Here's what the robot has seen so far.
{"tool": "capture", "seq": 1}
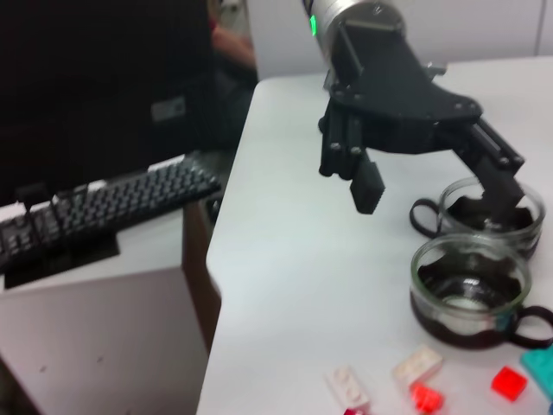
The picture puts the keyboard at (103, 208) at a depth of 887 millimetres.
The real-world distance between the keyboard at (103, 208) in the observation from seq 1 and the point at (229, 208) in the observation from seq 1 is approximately 439 millimetres.
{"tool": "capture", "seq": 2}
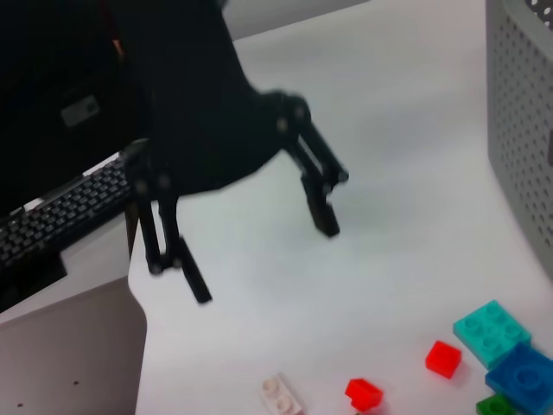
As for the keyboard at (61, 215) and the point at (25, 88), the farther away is the keyboard at (61, 215).
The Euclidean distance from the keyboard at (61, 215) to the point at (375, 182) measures 604 millimetres.
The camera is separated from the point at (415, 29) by 603 millimetres.
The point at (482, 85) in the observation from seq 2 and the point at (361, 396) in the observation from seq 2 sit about 327 millimetres from each other.
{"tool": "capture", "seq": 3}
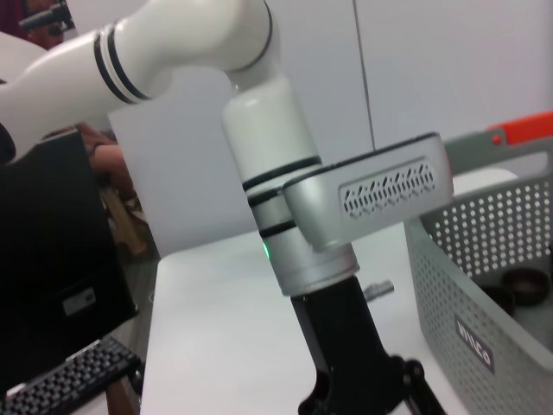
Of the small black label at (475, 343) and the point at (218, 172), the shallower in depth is the small black label at (475, 343).
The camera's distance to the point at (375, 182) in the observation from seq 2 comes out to 440 millimetres.
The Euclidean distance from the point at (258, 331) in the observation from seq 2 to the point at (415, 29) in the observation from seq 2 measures 412 millimetres.
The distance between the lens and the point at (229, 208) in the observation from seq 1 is 524 millimetres.
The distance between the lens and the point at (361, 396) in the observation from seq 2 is 301 millimetres.
